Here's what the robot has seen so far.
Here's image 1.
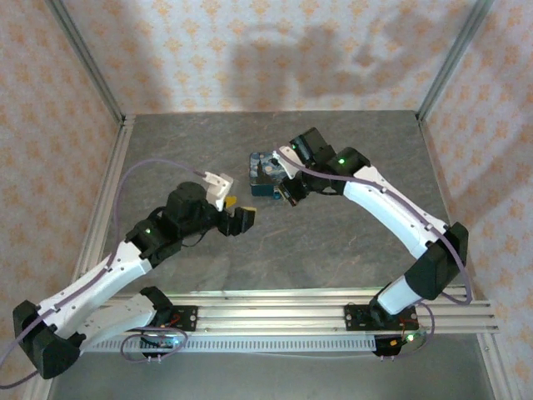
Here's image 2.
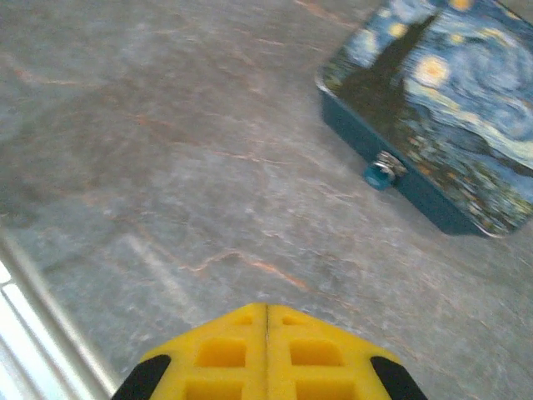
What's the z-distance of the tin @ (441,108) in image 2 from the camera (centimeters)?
22.5 centimeters
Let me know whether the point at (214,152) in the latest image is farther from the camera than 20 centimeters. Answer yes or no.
yes
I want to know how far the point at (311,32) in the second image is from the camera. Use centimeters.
32.4 centimeters
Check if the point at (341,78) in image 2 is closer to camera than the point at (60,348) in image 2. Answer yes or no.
yes
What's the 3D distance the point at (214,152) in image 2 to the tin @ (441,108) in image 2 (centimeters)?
20.1 centimeters
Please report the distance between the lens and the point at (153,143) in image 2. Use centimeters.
33.4 centimeters
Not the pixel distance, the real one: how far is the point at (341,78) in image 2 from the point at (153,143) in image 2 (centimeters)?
19.9 centimeters
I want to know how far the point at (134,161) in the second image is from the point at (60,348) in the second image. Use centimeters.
20.0 centimeters
